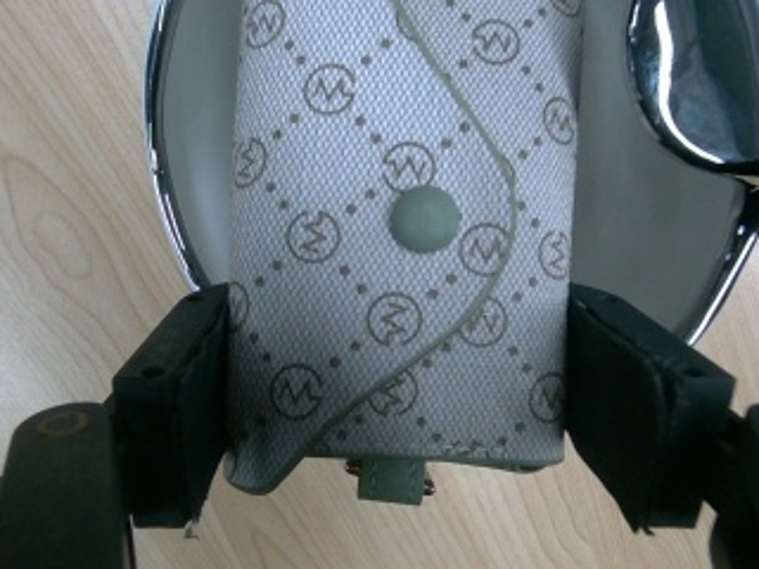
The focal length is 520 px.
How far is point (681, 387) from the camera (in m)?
0.064
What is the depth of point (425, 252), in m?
0.079
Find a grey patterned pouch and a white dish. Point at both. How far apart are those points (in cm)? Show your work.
Grey patterned pouch: at (397, 238), depth ≈ 7.8 cm
White dish: at (610, 224), depth ≈ 12.7 cm
Difference across the image ≈ 5.8 cm
Depth difference = 12.7 - 7.8 = 4.9 cm
Total distance = √(difference across the image² + depth difference²) = √(5.8² + 4.9²) = 7.6 cm
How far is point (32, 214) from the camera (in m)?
0.167
